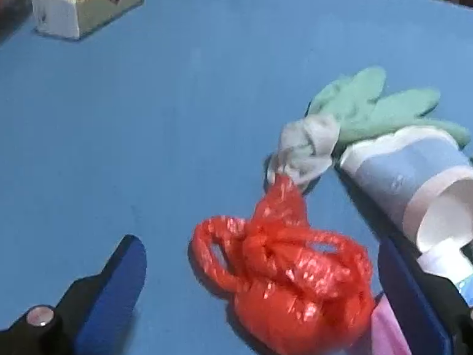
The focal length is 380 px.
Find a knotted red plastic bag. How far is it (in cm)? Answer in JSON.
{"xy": [291, 283], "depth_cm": 13.9}
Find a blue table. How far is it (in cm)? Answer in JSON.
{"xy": [15, 173], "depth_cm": 22.1}
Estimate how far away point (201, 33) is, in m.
0.369
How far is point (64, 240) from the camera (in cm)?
18.6
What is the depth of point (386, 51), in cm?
35.3
